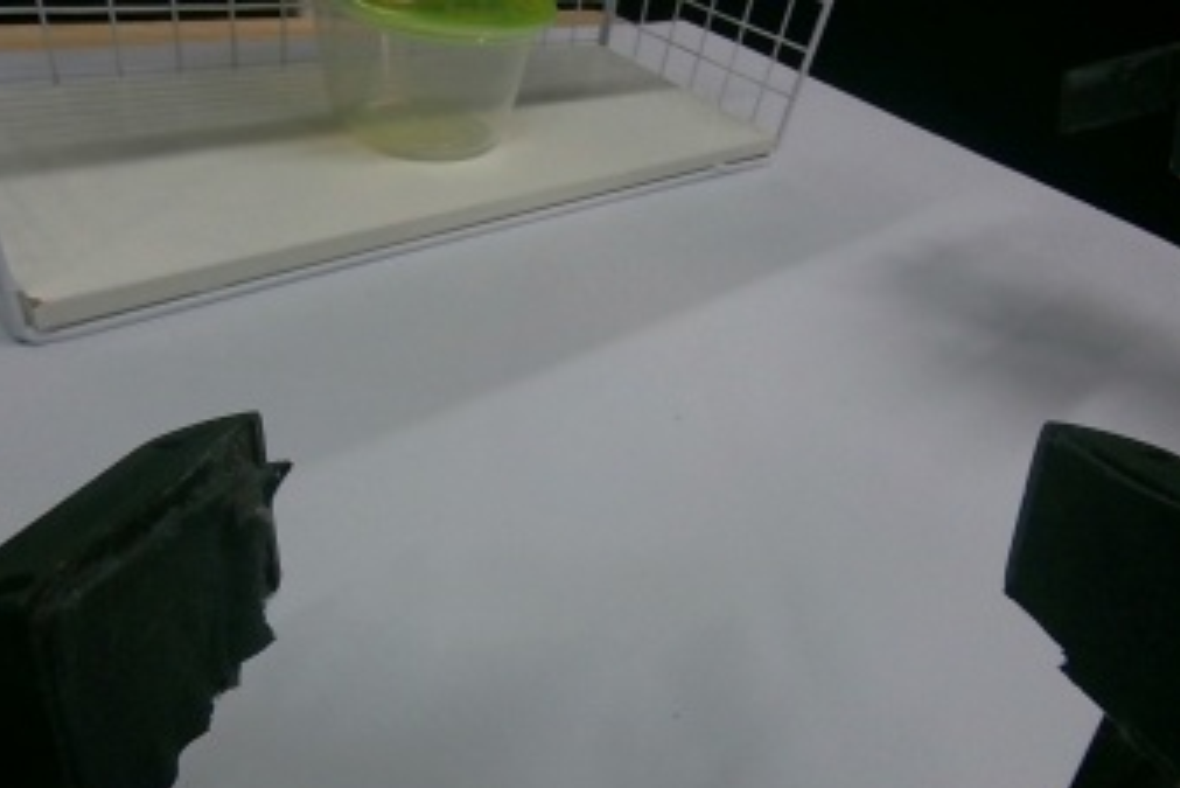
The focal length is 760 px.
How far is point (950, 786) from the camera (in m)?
0.176
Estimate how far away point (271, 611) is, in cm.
17.6
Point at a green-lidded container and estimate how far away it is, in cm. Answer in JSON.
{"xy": [425, 57], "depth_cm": 29.8}
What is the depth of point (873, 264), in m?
0.380
